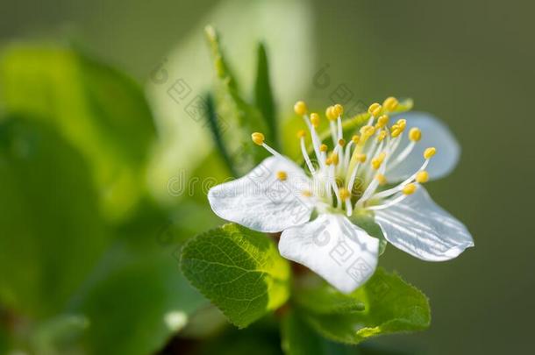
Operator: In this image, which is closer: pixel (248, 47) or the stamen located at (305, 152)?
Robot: stamen located at (305, 152)
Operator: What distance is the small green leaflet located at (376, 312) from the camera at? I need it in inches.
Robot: 3.8
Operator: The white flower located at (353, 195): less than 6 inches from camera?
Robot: Yes
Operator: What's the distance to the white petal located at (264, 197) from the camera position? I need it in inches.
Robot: 3.8
